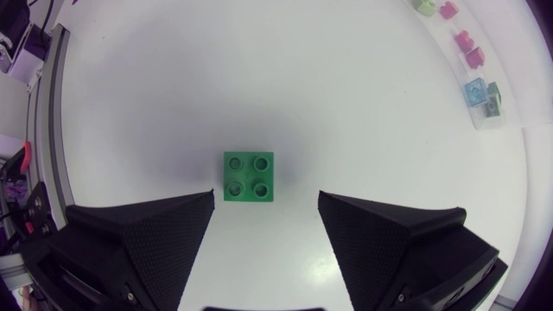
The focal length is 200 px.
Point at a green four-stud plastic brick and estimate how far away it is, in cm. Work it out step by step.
Position in the image: (249, 176)
Edge pixels: (223, 176), (273, 176)
Apparent span = 273 − 223 = 50 px
Actual span ≈ 3.1 cm
Distance = focal length × actual span / apparent span = 200 × 3.1 / 50 = 12.4 cm
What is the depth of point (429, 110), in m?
0.15
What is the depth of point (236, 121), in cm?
14.4
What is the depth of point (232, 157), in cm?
11.9
